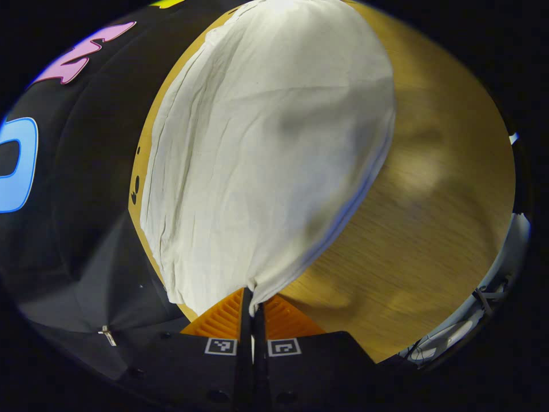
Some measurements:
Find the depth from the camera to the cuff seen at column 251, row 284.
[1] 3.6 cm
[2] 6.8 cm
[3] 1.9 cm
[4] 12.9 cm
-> [4]
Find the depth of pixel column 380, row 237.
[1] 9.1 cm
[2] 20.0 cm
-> [1]
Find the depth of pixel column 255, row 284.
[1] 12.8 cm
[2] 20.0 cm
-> [1]
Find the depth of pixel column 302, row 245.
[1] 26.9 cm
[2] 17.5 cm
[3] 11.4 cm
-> [3]
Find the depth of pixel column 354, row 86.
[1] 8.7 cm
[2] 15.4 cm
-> [1]
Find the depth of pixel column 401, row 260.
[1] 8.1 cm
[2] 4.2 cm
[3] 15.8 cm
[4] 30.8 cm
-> [1]
